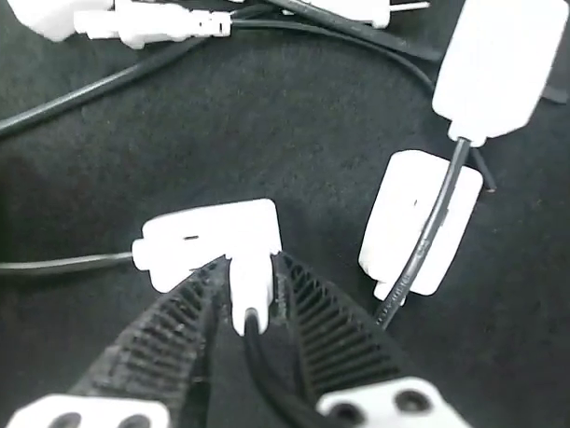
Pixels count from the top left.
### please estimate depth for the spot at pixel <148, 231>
approximately 16.1 cm

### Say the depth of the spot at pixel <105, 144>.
approximately 16.9 cm

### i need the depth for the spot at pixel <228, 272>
approximately 12.4 cm

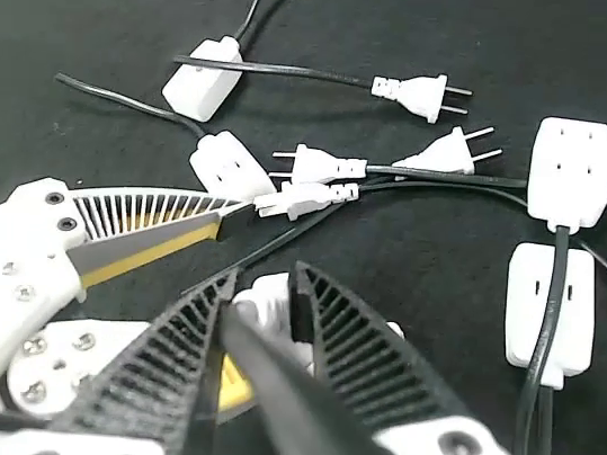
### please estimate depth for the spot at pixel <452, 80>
approximately 29.0 cm

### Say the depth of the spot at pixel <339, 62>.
approximately 31.2 cm

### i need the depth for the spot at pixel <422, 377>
approximately 9.4 cm

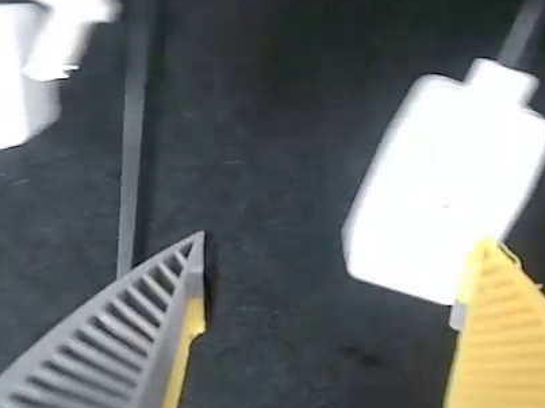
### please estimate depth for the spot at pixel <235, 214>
approximately 16.3 cm

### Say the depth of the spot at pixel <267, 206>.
approximately 16.3 cm

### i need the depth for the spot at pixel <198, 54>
approximately 14.8 cm

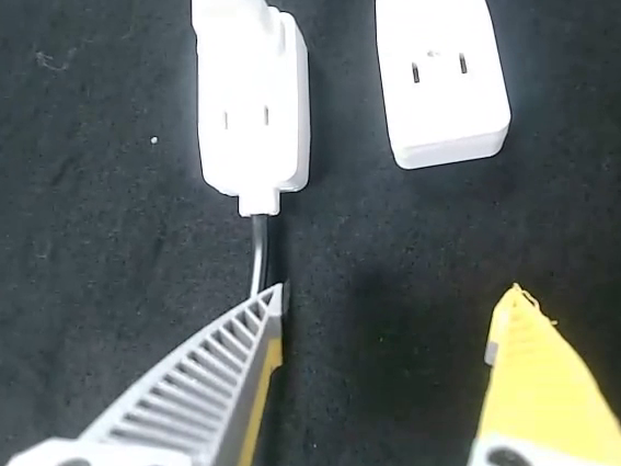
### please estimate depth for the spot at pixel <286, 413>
approximately 14.4 cm

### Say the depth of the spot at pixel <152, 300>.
approximately 15.6 cm

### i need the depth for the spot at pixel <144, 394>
approximately 8.8 cm

